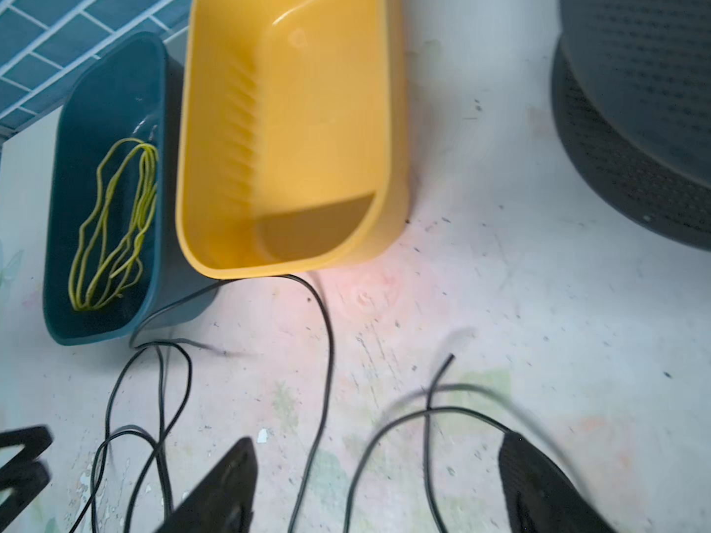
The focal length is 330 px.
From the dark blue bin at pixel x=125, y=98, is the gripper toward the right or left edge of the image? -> Right.
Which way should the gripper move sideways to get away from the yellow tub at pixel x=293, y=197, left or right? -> Right.
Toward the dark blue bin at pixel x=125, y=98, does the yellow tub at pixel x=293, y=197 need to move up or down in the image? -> Up.
